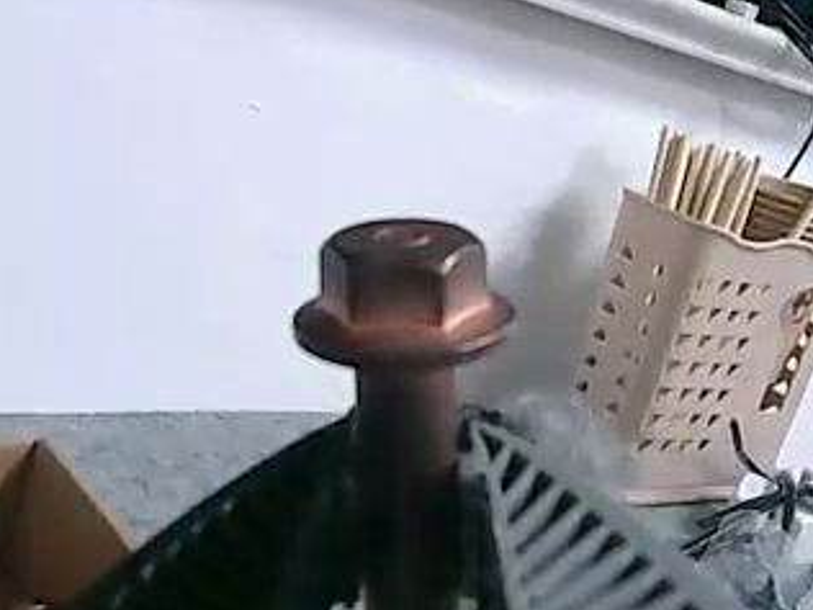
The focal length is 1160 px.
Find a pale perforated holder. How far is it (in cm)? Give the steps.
Location: (711, 323)
Opposite edges: (665, 503), (737, 237)
Apparent size = √((737 − 665)² + (503 − 237)²) = 276 px
Physical size ≈ 15.5 cm
Distance from the camera = focal length × physical size / apparent size = 1160 × 15.5 / 276 = 65.1 cm
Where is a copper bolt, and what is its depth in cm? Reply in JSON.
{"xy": [407, 310], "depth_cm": 11.4}
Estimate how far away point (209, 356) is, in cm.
56.6
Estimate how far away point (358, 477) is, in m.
0.12
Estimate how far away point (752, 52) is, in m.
0.68
